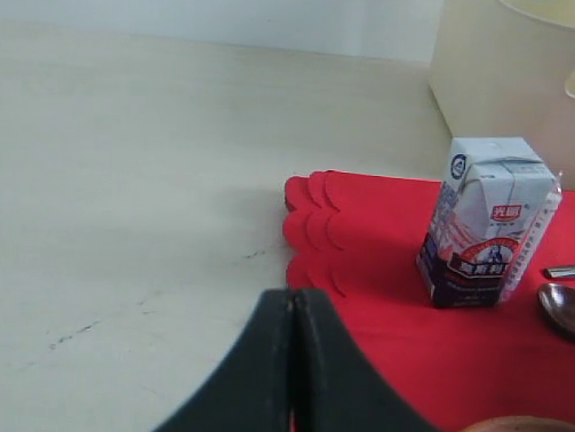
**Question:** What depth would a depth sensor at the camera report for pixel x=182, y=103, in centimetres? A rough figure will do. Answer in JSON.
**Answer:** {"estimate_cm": 55}

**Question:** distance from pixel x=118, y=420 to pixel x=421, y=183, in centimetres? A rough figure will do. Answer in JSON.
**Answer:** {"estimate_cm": 28}

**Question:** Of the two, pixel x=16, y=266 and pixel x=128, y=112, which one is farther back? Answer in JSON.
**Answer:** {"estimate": "pixel x=128, y=112"}

